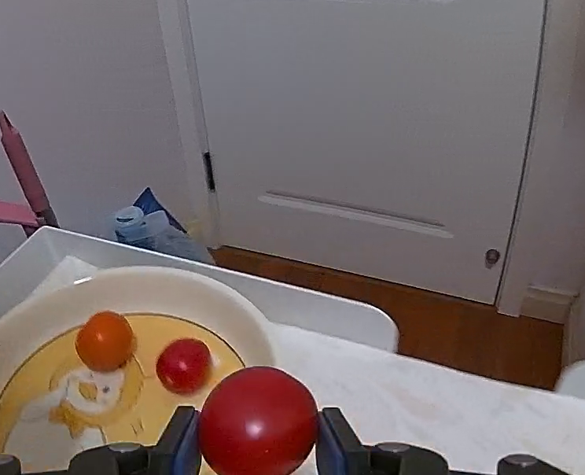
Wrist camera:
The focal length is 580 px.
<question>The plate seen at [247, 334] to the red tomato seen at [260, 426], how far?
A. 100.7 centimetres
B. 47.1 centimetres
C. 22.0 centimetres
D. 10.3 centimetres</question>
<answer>C</answer>
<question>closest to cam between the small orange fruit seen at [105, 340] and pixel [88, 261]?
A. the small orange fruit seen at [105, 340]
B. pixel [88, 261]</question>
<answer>A</answer>
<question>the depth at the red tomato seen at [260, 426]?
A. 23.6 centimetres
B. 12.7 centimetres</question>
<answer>B</answer>
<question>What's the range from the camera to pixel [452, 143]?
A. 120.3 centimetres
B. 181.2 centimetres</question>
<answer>A</answer>
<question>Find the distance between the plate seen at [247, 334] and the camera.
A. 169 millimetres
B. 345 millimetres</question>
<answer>B</answer>
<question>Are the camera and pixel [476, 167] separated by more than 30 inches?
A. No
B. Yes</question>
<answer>B</answer>
